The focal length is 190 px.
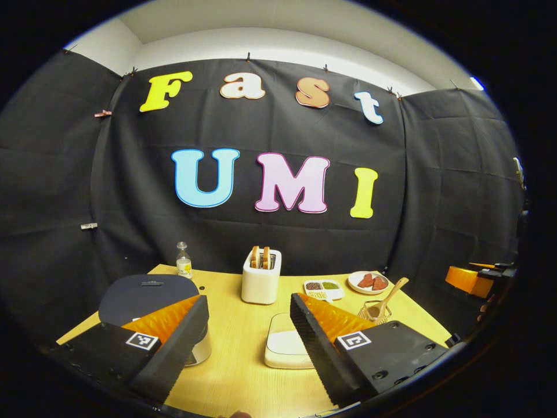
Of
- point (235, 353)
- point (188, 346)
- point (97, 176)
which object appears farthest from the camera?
point (97, 176)

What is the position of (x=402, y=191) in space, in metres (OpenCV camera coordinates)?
(0.748, -0.117, 0.921)

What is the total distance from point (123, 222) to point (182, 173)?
465 mm

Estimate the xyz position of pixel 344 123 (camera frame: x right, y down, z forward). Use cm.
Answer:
(37.2, -51.3, 85.4)

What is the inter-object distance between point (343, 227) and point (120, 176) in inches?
49.20

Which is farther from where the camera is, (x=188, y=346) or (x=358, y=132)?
(x=358, y=132)

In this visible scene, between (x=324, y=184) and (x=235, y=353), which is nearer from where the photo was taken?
(x=235, y=353)

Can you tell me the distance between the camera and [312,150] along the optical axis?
856 millimetres

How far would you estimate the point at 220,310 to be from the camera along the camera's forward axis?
0.514 metres

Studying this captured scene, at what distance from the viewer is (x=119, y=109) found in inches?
25.78

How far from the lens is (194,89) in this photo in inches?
29.39

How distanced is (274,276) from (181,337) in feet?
1.748

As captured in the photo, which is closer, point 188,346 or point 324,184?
point 188,346

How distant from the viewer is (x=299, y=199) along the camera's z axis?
2.905 feet

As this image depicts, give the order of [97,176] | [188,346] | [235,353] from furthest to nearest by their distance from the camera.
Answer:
[97,176] > [235,353] > [188,346]

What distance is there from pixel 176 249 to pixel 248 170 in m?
0.567

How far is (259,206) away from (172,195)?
43.2cm

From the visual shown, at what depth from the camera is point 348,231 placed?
3.013ft

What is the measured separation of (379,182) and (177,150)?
1080 millimetres

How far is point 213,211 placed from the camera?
83.0 centimetres

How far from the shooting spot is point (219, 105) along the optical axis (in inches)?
30.92

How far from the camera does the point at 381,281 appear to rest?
71.9 cm

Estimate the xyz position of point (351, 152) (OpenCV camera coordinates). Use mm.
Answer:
(386, -329, 874)
